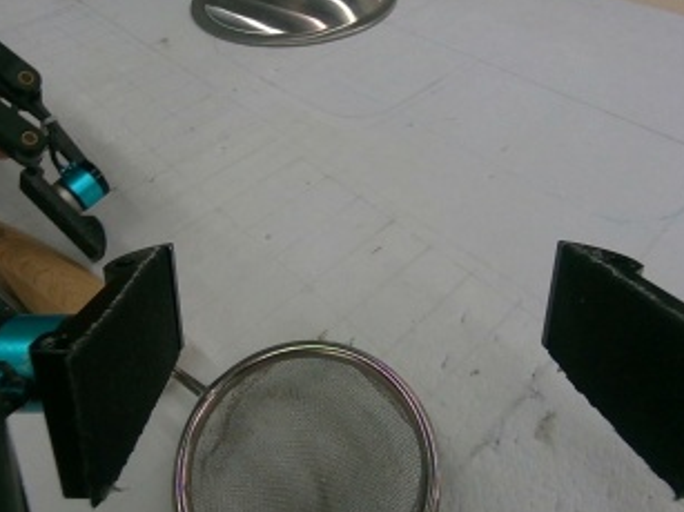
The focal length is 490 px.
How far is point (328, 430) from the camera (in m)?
0.146
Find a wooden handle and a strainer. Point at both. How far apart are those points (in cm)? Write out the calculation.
Wooden handle: at (54, 286), depth ≈ 16.7 cm
Strainer: at (306, 441), depth ≈ 14.4 cm
Difference across the image ≈ 9.8 cm
Depth difference = 16.7 - 14.4 = 2.3 cm
Total distance = √(difference across the image² + depth difference²) = √(9.8² + 2.3²) = 10.1 cm
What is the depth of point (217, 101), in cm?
26.7
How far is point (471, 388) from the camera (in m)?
0.152
